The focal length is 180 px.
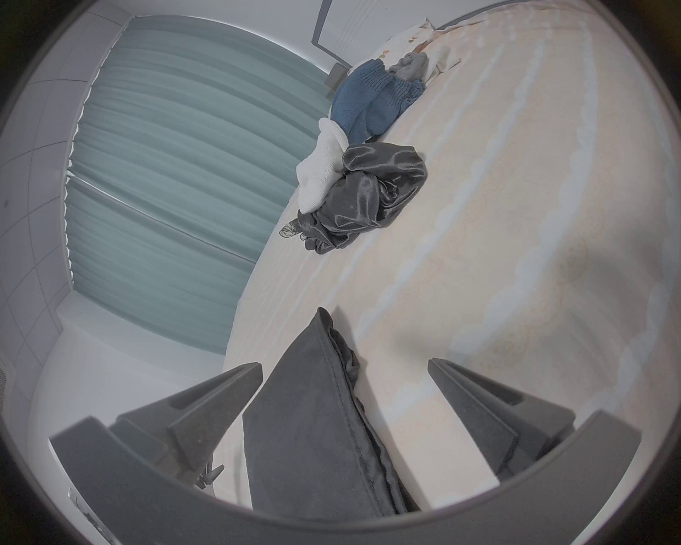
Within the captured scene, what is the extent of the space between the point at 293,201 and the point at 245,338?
699 millimetres

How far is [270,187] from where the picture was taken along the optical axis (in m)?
1.356

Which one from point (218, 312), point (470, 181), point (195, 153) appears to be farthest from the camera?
point (218, 312)

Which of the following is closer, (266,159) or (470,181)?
(470,181)

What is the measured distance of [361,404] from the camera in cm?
12.9

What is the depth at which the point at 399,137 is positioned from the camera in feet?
0.820

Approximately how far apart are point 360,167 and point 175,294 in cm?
227.4

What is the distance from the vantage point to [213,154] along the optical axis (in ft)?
3.563

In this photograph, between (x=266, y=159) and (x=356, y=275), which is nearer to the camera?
(x=356, y=275)

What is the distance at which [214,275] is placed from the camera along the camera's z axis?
1608mm

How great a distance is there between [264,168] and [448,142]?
148.0cm

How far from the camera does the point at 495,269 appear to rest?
0.299 ft

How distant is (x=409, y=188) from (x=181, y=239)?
1906 mm

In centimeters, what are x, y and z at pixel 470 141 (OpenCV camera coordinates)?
(12.8, -12.8, 13.2)

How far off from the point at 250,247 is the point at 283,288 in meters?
1.358

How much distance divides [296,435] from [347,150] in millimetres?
344

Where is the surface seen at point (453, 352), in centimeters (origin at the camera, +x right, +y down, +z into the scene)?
(6.9, 4.8, 9.5)

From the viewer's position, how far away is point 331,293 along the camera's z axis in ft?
0.786

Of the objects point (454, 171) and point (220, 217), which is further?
point (220, 217)

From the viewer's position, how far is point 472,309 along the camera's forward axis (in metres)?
0.096

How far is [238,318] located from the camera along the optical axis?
1120 mm

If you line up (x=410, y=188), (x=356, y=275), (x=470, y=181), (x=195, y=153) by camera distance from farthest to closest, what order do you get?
(x=195, y=153)
(x=356, y=275)
(x=410, y=188)
(x=470, y=181)

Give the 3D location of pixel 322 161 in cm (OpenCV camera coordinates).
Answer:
(-2.7, -17.5, 26.2)
